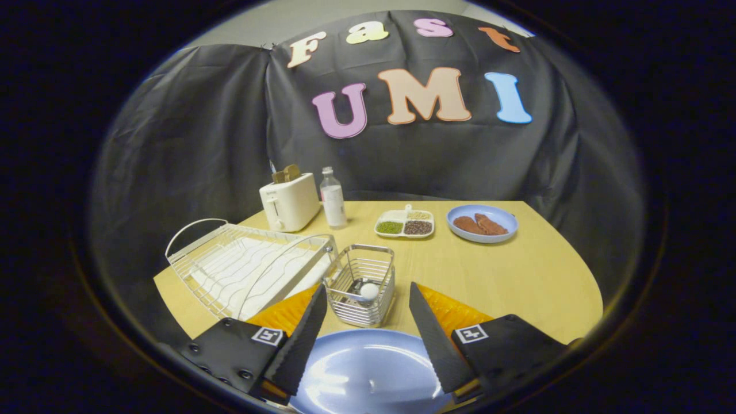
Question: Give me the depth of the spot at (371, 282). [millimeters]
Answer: 284 millimetres from the camera.

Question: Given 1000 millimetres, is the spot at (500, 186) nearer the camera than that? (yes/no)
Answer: Yes.

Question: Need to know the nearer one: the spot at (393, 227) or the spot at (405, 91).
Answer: It looks like the spot at (393, 227) is nearer.

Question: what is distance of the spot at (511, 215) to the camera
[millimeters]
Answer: Its depth is about 396 millimetres.

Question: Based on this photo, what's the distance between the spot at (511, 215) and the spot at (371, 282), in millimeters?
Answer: 404 millimetres

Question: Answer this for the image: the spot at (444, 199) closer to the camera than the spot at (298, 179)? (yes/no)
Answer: No.

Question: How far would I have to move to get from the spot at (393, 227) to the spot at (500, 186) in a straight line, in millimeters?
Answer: I'd say 528 millimetres.

